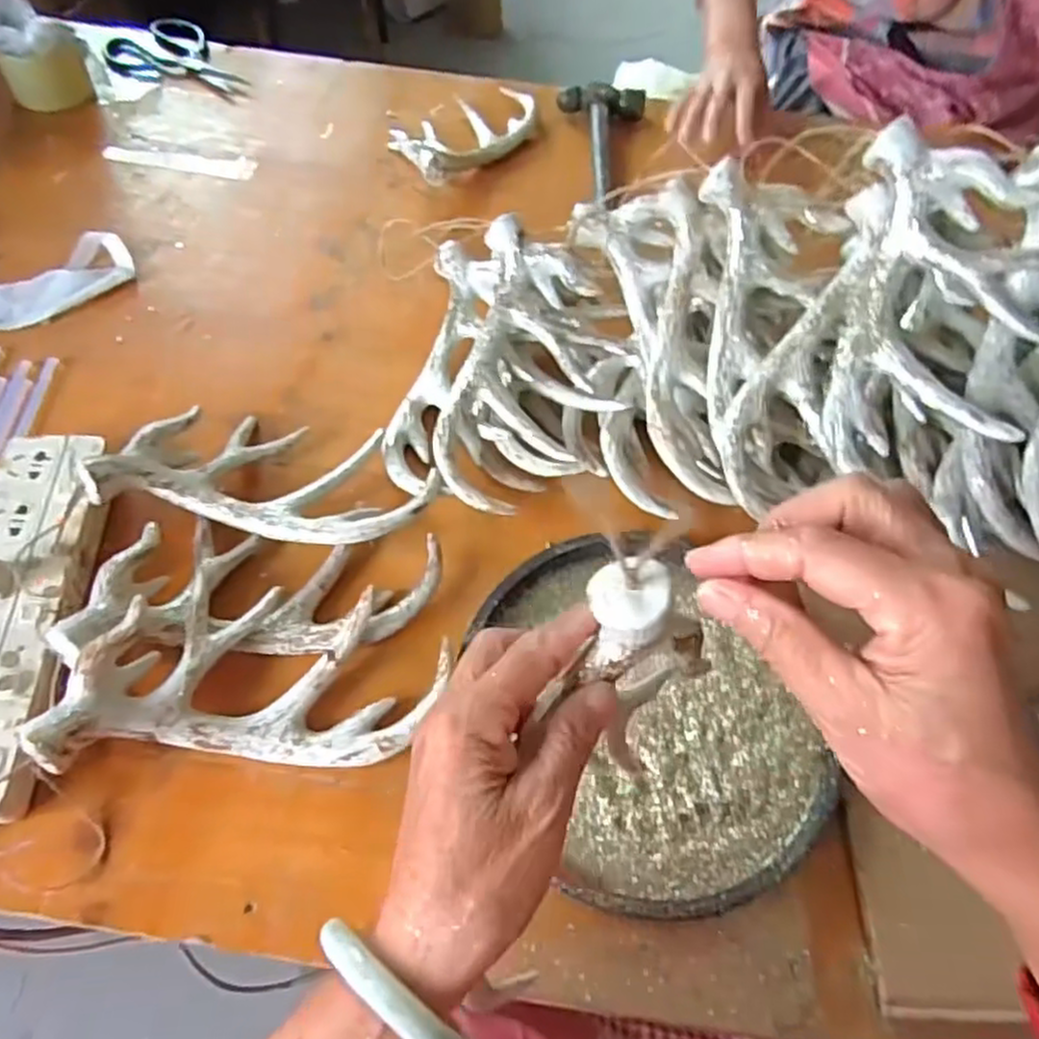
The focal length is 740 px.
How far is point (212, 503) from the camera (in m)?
0.49
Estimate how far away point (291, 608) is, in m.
0.45
